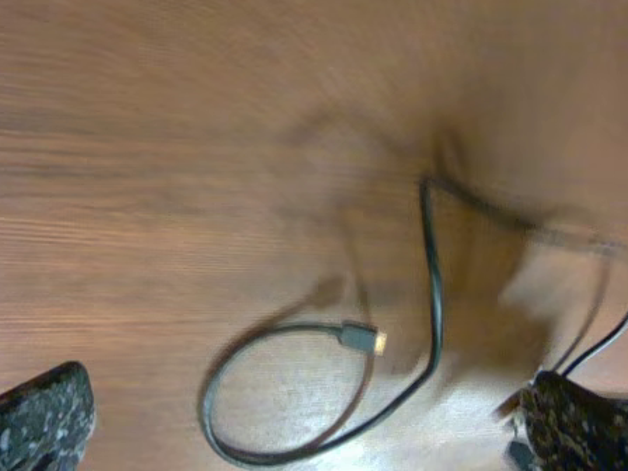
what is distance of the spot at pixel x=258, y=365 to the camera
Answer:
28.0 cm.
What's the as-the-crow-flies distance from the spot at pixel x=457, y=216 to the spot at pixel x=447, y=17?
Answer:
12.7 cm.
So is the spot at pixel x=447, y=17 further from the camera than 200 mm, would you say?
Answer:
Yes.
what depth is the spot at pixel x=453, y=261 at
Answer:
32.0 cm.
